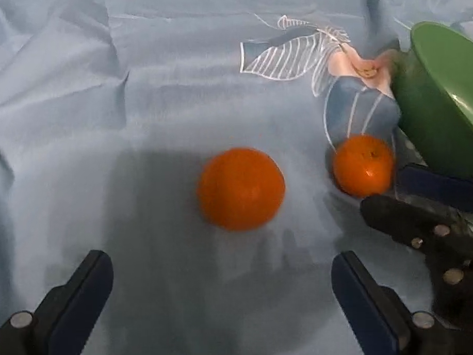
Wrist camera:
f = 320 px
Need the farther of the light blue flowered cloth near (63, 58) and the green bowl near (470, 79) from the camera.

The green bowl

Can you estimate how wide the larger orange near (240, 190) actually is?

45 millimeters

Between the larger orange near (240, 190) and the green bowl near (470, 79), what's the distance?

308 millimeters

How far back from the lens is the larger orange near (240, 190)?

154 millimeters

